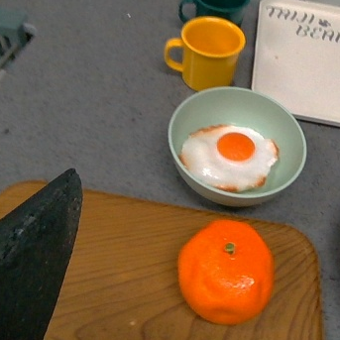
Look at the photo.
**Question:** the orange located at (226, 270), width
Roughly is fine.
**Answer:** 7 centimeters

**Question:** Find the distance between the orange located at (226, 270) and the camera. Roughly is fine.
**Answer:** 28 centimeters

